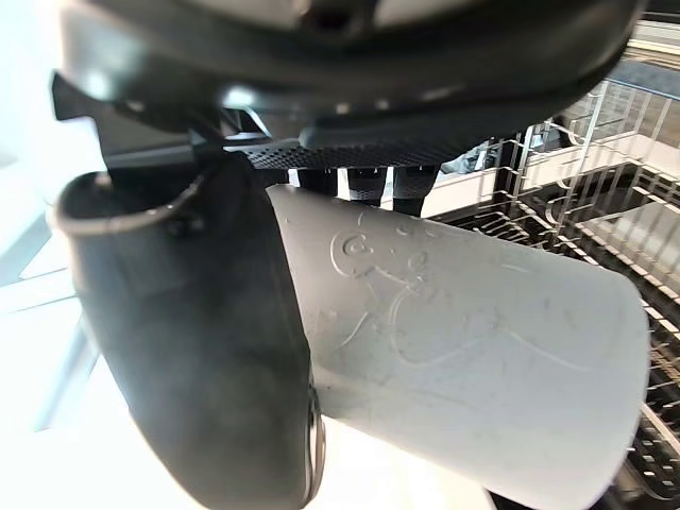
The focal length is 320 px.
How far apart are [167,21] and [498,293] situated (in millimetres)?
80

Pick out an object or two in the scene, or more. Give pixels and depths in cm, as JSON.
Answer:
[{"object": "cup", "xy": [456, 340], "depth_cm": 7.4}]

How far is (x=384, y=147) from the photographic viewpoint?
0.249ft

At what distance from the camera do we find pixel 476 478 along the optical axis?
75 mm

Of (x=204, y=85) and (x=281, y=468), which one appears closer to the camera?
(x=204, y=85)

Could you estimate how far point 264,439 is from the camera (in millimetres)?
63

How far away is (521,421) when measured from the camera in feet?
0.223

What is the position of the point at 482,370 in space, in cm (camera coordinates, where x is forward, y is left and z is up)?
(7.1, -3.1, -2.5)

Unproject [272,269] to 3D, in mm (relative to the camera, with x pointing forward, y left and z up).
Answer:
(59, 13, -2)

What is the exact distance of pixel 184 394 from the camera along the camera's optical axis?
0.179 feet

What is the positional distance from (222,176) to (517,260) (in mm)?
72

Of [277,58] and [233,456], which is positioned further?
[233,456]

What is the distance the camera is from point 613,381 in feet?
0.221

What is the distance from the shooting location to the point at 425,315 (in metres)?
0.078

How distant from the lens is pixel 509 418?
0.068m

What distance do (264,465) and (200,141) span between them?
0.062 meters

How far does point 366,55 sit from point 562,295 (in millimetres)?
69

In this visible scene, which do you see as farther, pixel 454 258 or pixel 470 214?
pixel 470 214
